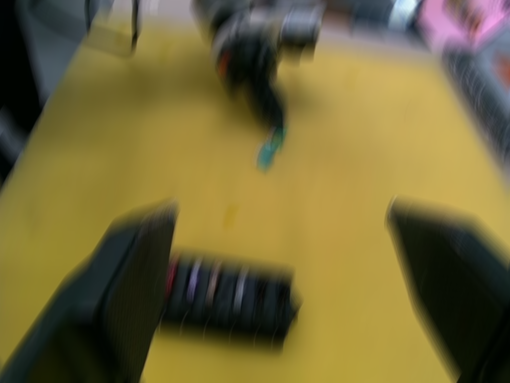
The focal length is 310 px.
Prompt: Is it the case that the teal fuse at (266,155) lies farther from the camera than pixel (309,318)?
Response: yes

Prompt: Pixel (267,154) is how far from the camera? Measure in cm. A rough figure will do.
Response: 31 cm

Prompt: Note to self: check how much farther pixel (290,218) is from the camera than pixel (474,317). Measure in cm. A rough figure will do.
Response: 21 cm

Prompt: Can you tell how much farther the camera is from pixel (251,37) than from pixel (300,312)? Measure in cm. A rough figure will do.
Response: 8 cm

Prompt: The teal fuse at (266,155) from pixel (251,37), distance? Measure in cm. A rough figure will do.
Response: 12 cm

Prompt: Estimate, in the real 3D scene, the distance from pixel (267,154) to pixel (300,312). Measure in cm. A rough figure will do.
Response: 15 cm

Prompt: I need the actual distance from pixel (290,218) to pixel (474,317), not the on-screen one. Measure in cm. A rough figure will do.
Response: 21 cm

